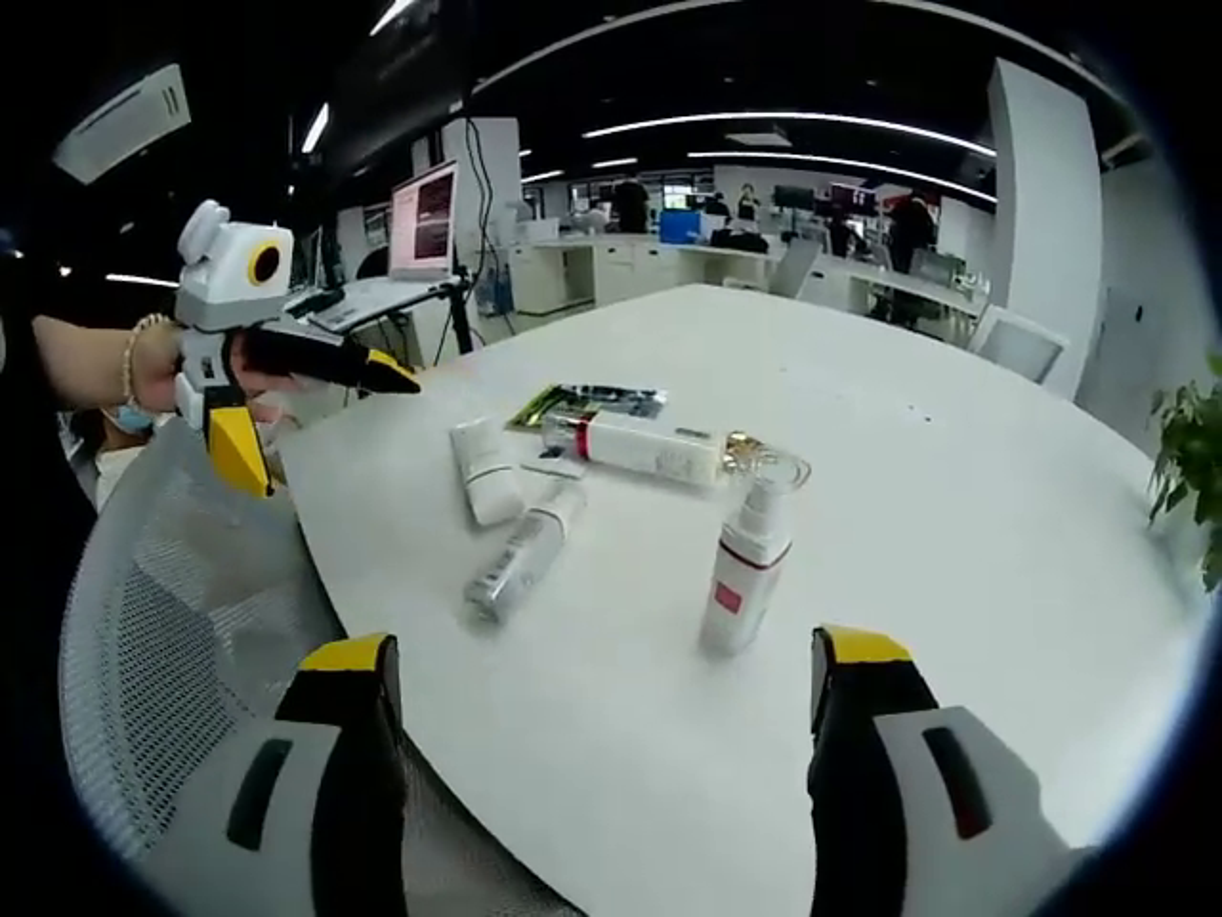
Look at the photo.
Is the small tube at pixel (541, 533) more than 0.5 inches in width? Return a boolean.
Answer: True
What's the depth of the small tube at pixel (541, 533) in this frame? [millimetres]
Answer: Around 265 millimetres
